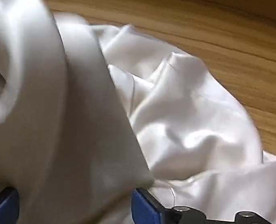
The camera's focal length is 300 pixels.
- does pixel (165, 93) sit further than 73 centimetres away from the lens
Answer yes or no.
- No.
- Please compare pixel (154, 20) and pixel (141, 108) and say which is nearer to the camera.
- Pixel (141, 108).
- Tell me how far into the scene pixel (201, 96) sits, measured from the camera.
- 31.9 centimetres.
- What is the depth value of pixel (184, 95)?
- 31.3 centimetres.
